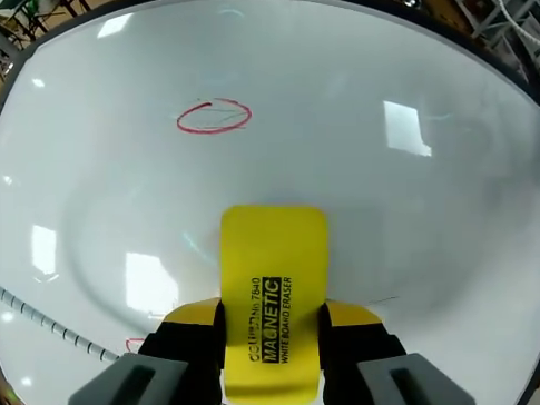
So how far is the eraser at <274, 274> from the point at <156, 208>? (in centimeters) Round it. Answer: 8 centimeters
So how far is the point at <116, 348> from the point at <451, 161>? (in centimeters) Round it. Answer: 28 centimeters
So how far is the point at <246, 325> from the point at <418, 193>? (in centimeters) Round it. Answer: 13 centimeters
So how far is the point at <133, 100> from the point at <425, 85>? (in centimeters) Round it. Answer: 23 centimeters
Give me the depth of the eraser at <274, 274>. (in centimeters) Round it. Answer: 9 centimeters
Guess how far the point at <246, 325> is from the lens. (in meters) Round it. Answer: 0.09 meters
